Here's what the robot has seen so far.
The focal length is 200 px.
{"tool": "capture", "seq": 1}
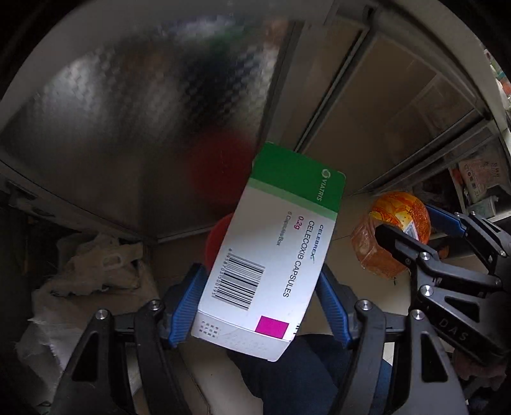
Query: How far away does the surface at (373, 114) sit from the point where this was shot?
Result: about 20.2 cm
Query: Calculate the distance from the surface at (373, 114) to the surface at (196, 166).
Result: about 24.5 cm
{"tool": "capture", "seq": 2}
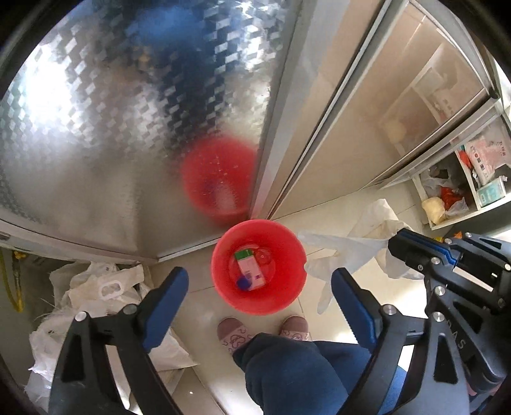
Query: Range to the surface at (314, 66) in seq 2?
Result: about 8.7 cm
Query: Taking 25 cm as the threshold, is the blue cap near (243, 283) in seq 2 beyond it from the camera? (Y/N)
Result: Y
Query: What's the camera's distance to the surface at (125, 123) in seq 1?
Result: about 12.0 cm
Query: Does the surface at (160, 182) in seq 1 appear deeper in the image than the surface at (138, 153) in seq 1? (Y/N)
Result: Y
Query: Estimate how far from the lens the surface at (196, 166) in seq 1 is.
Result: about 23.6 cm
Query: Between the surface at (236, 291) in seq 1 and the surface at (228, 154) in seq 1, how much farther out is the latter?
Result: about 13.7 cm
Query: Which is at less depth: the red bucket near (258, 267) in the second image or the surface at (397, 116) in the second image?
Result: the surface at (397, 116) in the second image
